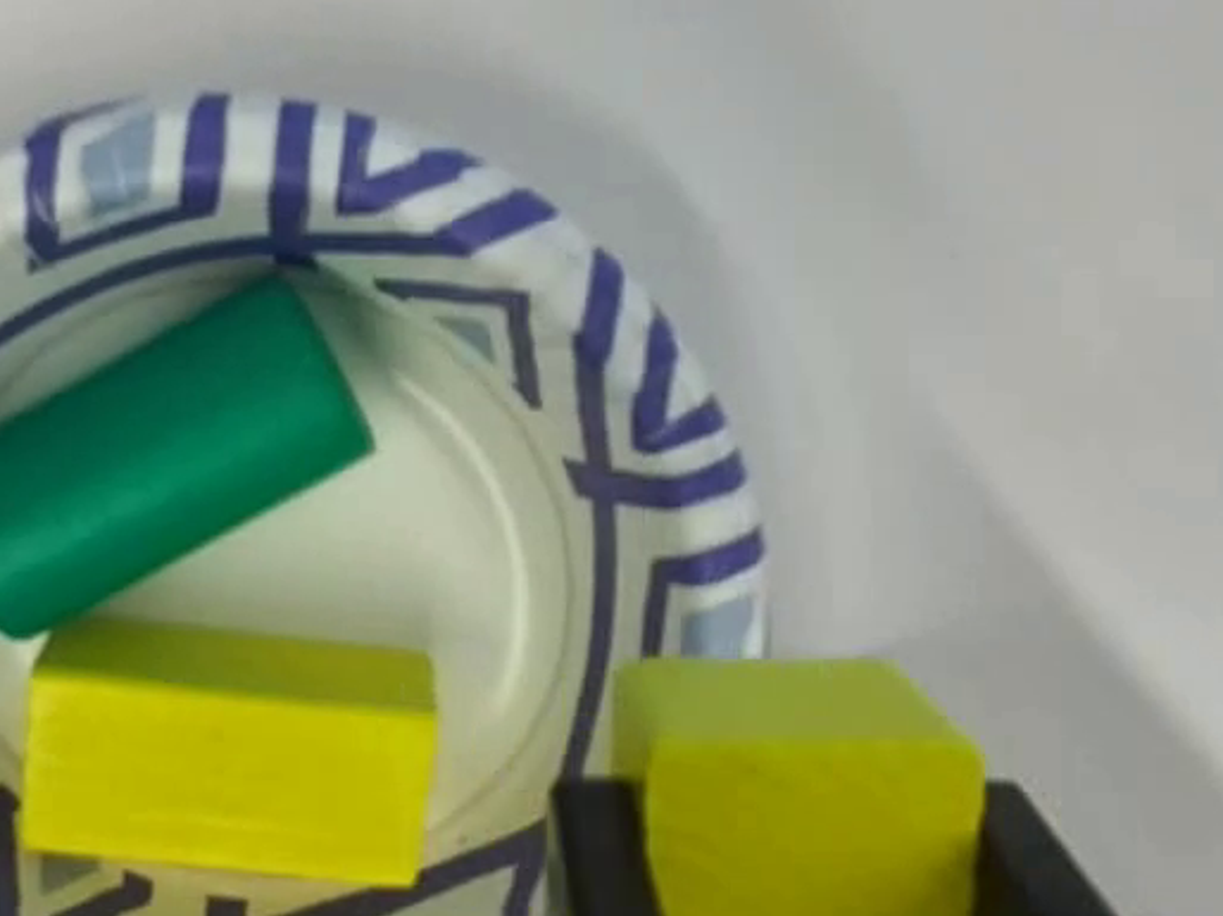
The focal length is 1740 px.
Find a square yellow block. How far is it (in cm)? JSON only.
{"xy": [810, 891], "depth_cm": 15.7}
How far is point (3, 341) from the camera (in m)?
0.247
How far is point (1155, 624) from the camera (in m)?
0.300
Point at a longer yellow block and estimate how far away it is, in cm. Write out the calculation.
Pixel: (227, 762)
Edge pixels: (26, 730), (435, 776)
Size in pixels = √((435 − 26)² + (776 − 730)²) = 412 px
Actual size ≈ 6.2 cm
Distance = focal length × actual size / size in pixels = 1740 × 6.2 / 412 = 26.2 cm
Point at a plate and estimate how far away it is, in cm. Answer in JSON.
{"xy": [398, 553], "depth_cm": 28.1}
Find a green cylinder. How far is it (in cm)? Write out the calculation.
Pixel: (143, 453)
Edge pixels: (90, 372), (190, 553)
Size in pixels = √((190 − 90)² + (553 − 372)²) = 207 px
Actual size ≈ 2.9 cm
Distance = focal length × actual size / size in pixels = 1740 × 2.9 / 207 = 24.4 cm
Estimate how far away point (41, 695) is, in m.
0.259
